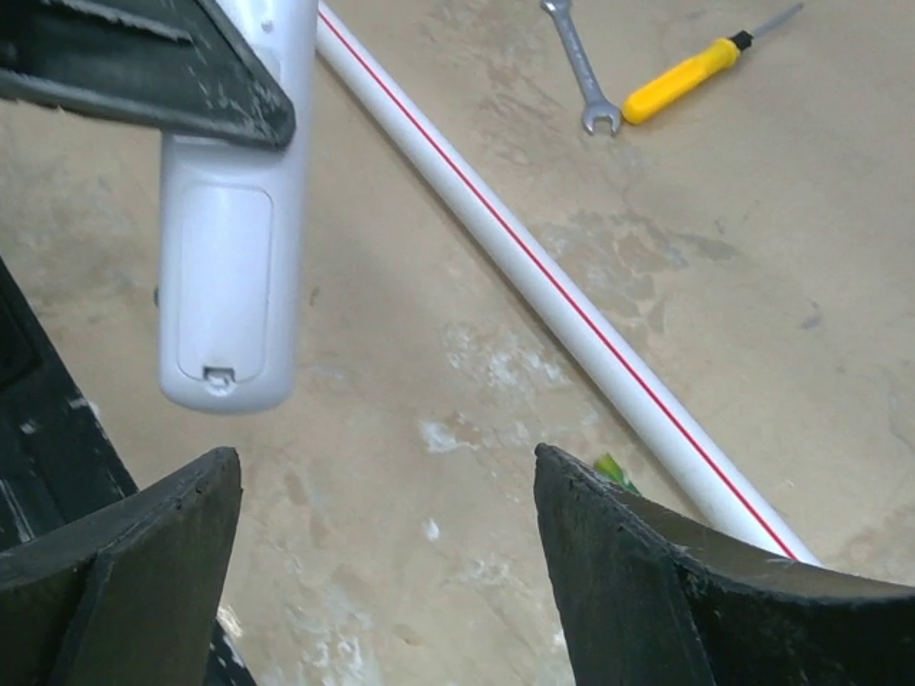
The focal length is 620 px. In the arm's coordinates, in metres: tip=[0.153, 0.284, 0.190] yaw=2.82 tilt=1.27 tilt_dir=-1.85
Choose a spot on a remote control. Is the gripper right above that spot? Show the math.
Remote control: at (228, 257)
Going straight down, the gripper lands at: (435, 559)
Error right in the image ≈ -0.050 m
Error up in the image ≈ 0.067 m
Image right, in the arm's axes = (cos(yaw), sin(yaw)) = (cos(2.82), sin(2.82)) = (-0.949, 0.316)
Image up, in the arm's axes = (-sin(yaw), cos(yaw)) = (-0.316, -0.949)
Move = error right · image right + error up · image up = -0.050 · (-0.949, 0.316) + 0.067 · (-0.316, -0.949) = (0.026, -0.079) m
New position = tip + move = (0.153, 0.284) + (0.026, -0.079) = (0.179, 0.205) m
Distance to move = √(0.026² + (-0.079)²) = 0.083 m
Lined up (within 0.02 m)? 0.083 ≥ 0.02, so no
